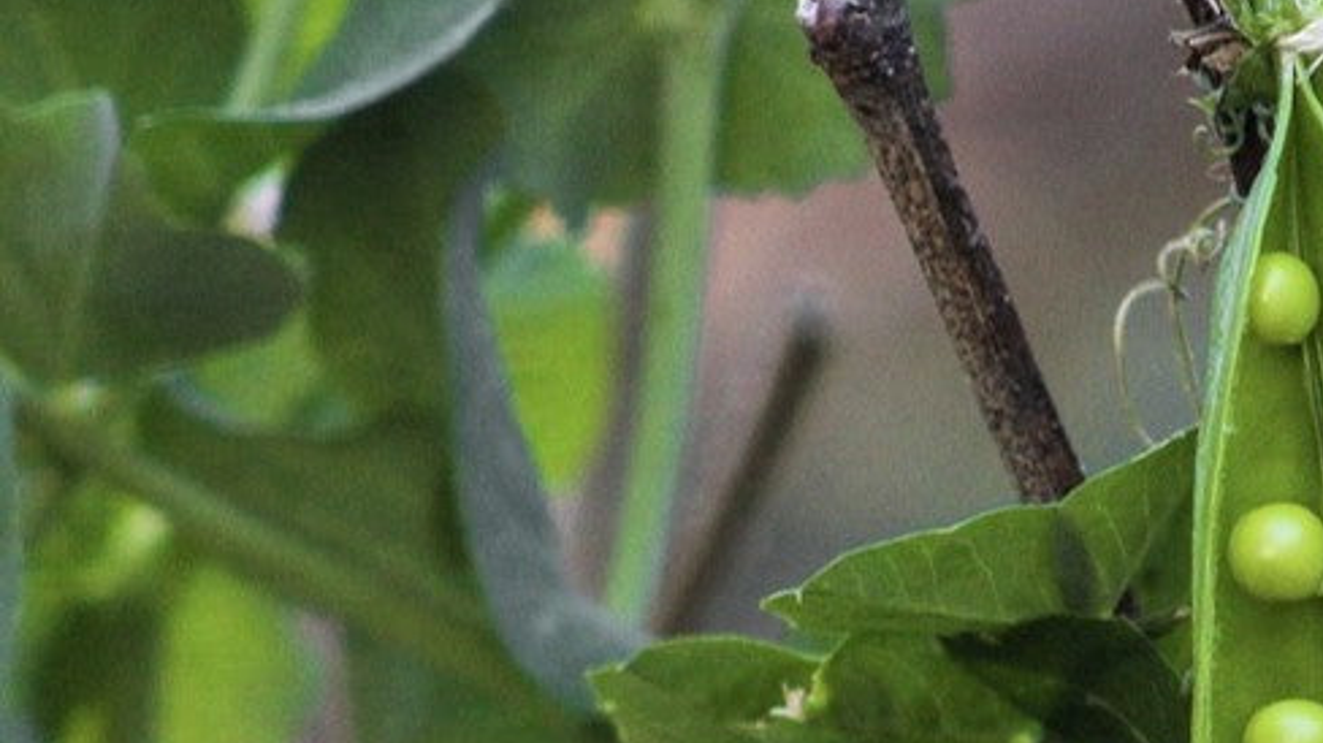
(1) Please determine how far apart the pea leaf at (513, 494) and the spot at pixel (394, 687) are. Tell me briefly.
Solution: About 40 millimetres apart.
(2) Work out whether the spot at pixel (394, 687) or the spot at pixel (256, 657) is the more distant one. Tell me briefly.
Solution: the spot at pixel (256, 657)
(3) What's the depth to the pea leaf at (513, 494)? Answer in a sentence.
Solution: The camera is 318 millimetres from the pea leaf at (513, 494).
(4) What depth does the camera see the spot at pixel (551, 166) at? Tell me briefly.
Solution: 323 millimetres from the camera.
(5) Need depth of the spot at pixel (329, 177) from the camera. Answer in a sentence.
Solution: I'd estimate 314 millimetres.
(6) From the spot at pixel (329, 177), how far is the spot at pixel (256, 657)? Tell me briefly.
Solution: Roughly 109 millimetres in a straight line.
